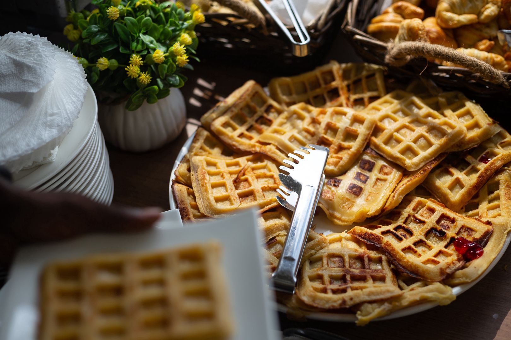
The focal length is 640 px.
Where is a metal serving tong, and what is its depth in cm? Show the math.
Location: (303, 209)
Edge pixels: (283, 291), (311, 144)
Apparent size = √((311 - 283)² + (291 - 144)²) = 150 px
Physical size ≈ 16.3 cm
Distance = focal length · physical size / apparent size = 640 · 16.3 / 150 = 69.5 cm
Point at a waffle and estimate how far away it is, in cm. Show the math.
Location: (423, 237)
Edge pixels: (348, 232), (486, 240)
Apparent size = √((486 - 348)² + (240 - 232)²) = 138 px
Physical size ≈ 15.0 cm
Distance = focal length · physical size / apparent size = 640 · 15.0 / 138 = 69.6 cm
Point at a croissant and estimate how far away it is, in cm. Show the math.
Location: (439, 33)
Edge pixels: (423, 21), (455, 48)
Apparent size = √((455 - 423)² + (48 - 21)²) = 42 px
Physical size ≈ 5.4 cm
Distance = focal length · physical size / apparent size = 640 · 5.4 / 42 = 82.3 cm
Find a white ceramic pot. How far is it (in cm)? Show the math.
Location: (143, 123)
Edge pixels: (102, 131), (185, 115)
Apparent size = √((185 - 102)² + (131 - 115)²) = 85 px
Physical size ≈ 10.7 cm
Distance = focal length · physical size / apparent size = 640 · 10.7 / 85 = 80.6 cm
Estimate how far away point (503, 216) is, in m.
0.692
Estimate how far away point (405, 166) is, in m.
0.743
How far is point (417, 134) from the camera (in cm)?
76.7
